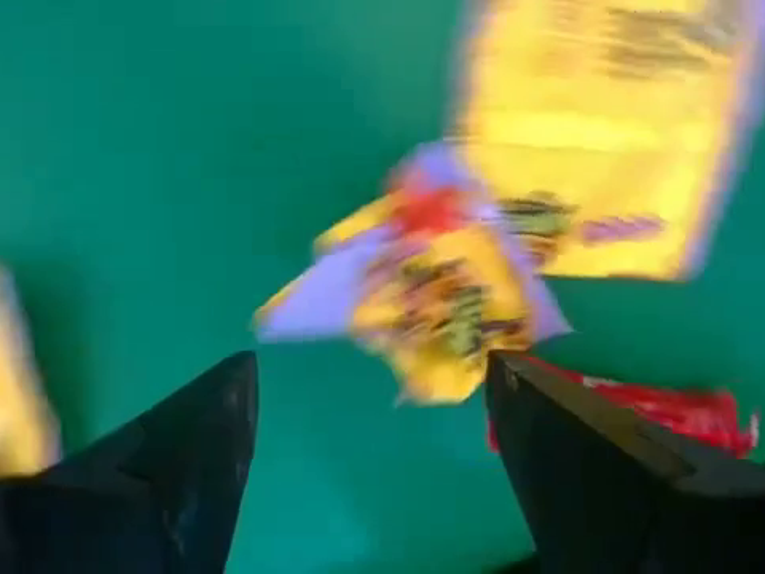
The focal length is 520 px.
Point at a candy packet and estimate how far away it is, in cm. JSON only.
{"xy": [617, 86], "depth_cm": 13.2}
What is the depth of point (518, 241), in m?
0.14
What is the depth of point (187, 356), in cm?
16.4
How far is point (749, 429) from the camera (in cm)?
17.1
